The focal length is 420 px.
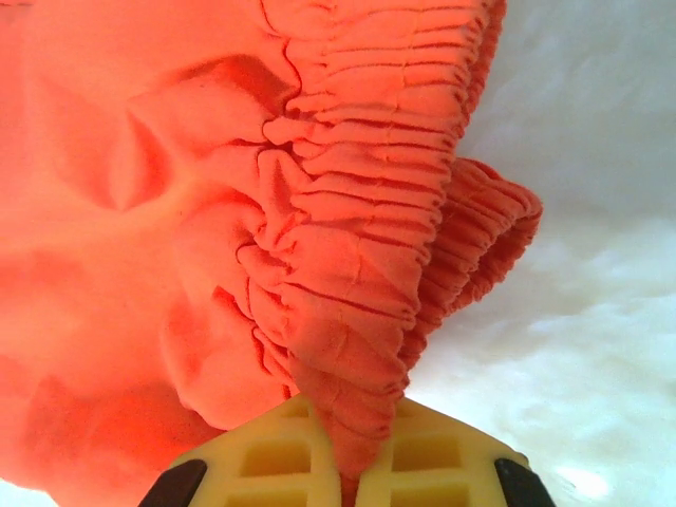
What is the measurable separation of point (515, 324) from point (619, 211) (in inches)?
2.37

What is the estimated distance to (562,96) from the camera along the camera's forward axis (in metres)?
0.17

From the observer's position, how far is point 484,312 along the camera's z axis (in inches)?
7.05

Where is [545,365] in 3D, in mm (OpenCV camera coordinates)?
(87, 45, 173)

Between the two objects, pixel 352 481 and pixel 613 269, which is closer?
pixel 352 481

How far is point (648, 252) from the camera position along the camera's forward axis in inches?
6.30

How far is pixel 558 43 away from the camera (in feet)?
0.54

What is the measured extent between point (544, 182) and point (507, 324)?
0.201ft

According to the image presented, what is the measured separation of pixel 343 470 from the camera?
64 mm

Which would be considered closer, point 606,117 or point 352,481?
point 352,481

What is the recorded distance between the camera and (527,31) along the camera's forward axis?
6.64 inches

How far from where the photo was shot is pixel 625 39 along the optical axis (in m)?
0.16

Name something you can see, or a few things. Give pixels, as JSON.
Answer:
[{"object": "waistband", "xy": [365, 211]}]

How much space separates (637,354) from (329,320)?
15.4 cm

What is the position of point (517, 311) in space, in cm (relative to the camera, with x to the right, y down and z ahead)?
(7.6, 2.2, 17.5)

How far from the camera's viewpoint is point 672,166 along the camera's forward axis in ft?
0.51

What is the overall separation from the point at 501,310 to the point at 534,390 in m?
0.04
